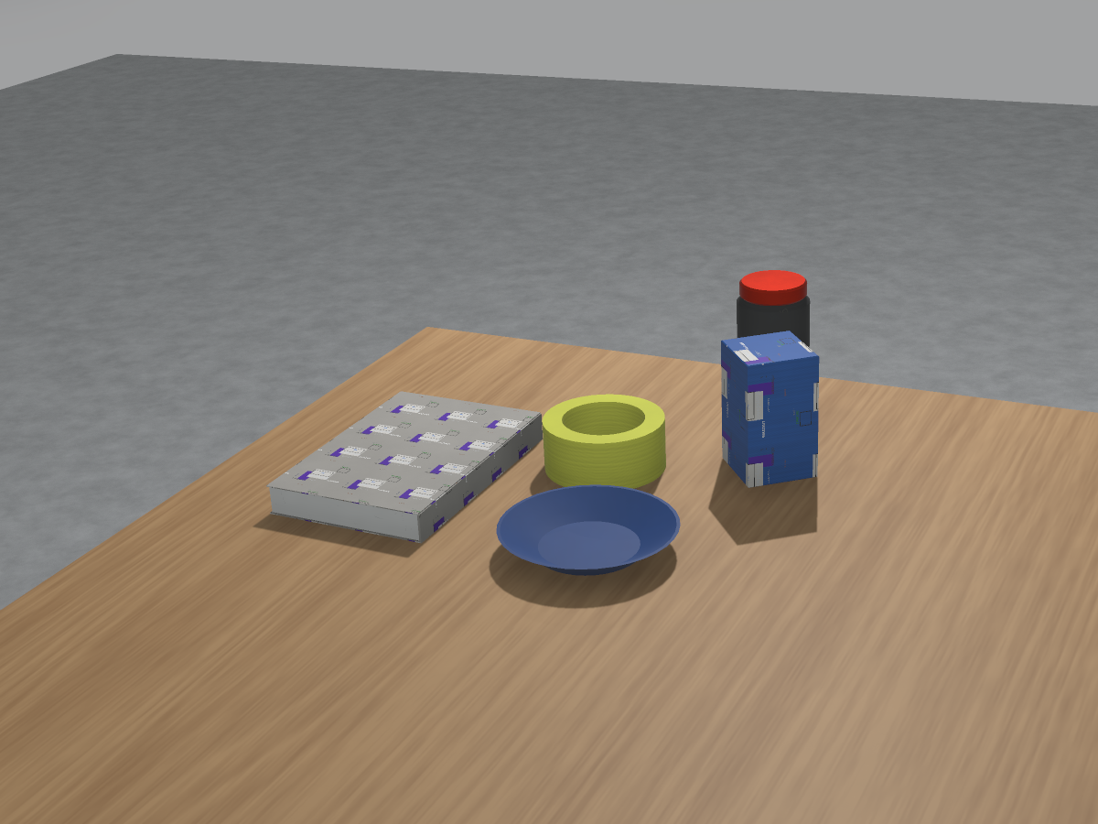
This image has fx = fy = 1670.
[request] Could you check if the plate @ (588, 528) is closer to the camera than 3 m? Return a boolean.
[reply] true
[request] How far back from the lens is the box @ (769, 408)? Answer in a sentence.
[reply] The camera sees the box @ (769, 408) at a depth of 1.46 m.
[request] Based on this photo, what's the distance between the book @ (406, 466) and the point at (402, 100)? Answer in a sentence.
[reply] The distance separating the book @ (406, 466) and the point at (402, 100) is roughly 4.98 m.
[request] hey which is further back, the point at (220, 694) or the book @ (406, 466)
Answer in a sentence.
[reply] Of the point at (220, 694) and the book @ (406, 466), the more distant from the viewpoint is the book @ (406, 466).
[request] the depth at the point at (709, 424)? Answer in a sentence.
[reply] From the viewpoint of this photo, the point at (709, 424) is 1.62 m away.
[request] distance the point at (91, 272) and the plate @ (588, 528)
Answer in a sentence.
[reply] Taking depth into account, the point at (91, 272) and the plate @ (588, 528) are 3.41 m apart.
